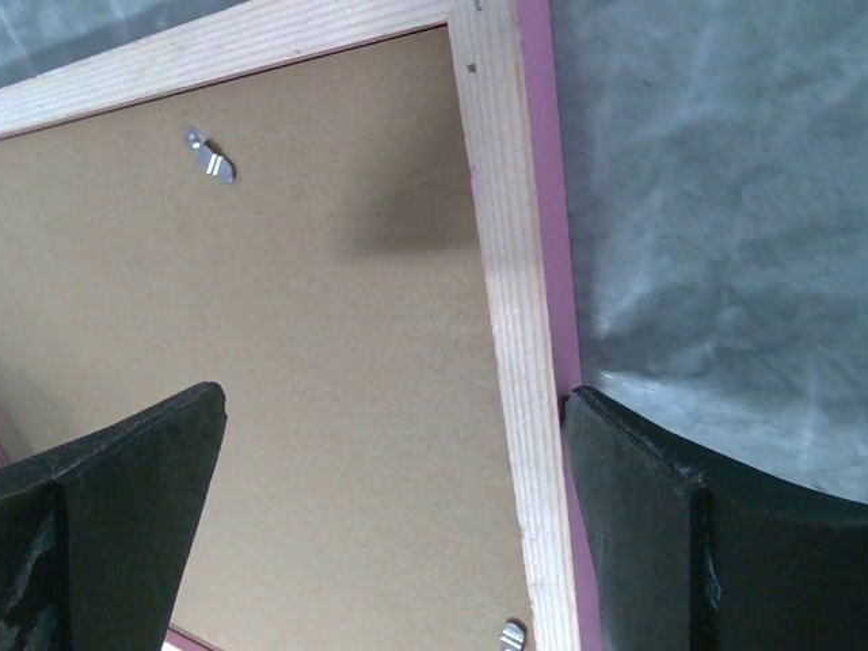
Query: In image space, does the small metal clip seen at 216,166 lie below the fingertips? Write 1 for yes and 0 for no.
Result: 0.
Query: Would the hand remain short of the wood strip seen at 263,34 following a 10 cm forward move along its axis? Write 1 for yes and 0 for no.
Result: 0
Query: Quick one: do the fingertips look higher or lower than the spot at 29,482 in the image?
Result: Higher.
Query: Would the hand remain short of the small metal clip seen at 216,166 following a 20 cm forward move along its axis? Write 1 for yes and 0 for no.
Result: 0
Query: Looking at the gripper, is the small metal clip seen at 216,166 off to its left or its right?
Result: Left.
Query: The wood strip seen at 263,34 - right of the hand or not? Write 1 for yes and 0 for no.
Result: 0
